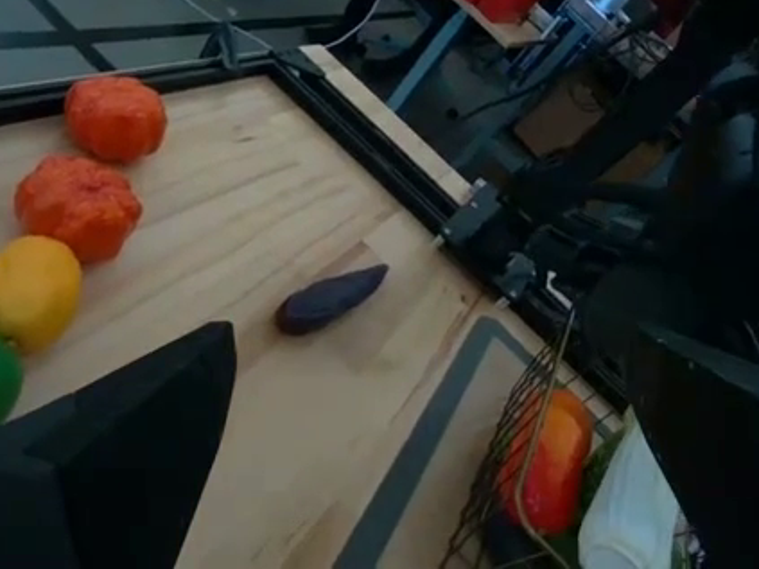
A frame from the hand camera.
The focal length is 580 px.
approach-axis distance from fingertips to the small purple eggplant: 36.5 centimetres
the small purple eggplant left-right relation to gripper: left
